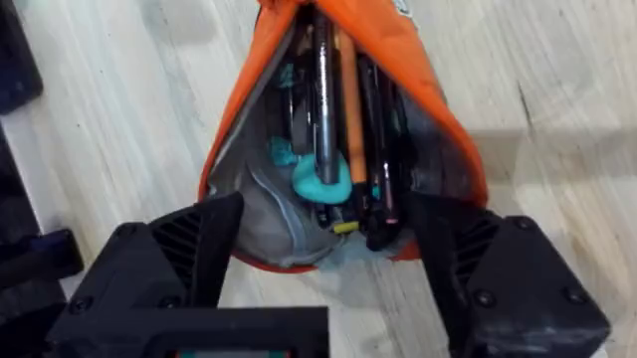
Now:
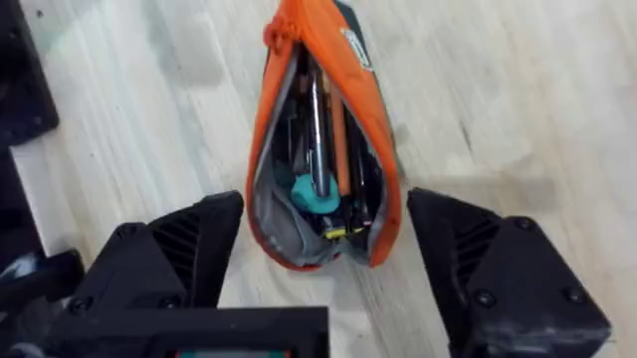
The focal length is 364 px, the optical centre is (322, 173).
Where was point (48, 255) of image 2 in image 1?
[43, 232]
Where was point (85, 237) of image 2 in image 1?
[76, 215]
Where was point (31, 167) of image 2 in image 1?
[20, 142]
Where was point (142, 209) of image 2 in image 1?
[133, 186]
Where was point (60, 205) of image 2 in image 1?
[51, 180]
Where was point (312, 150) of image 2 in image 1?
[316, 125]
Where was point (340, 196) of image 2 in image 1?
[353, 183]
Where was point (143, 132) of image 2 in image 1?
[130, 100]
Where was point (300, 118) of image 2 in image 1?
[302, 83]
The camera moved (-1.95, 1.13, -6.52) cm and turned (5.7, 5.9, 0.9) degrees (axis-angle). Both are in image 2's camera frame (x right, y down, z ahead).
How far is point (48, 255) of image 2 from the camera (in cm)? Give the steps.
Match in image 1: (43, 232)
Lens distortion: small
Without the rotation = (43, 232) rotated by (-5.7, -5.9, -0.9) degrees = (-28, 283)
Parallax in x = -28 - 48 = -76 px
Pixels from centre = -28 - 322 = -350 px
Depth = (focal length * move right - pixels from centre * move ahead) / parallax = (364 * (-1.95) - (-350) * (-6.52)) / (-76) = (-709.8 - 2282) / (-76) = -2991.8 / (-76) = 39.4 cm
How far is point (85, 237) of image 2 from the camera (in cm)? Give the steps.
Match in image 1: (76, 215)
Lens distortion: small
Without the rotation = (76, 215) rotated by (-5.7, -5.9, -0.9) degrees = (13, 262)
Parallax in x = 13 - 85 = -72 px
Pixels from centre = 13 - 322 = -309 px
Depth = (focal length * move right - pixels from centre * move ahead) / parallax = (364 * (-1.95) - (-309) * (-6.52)) / (-72) = (-709.8 - 2014.68) / (-72) = -2724.48 / (-72) = 37.8 cm
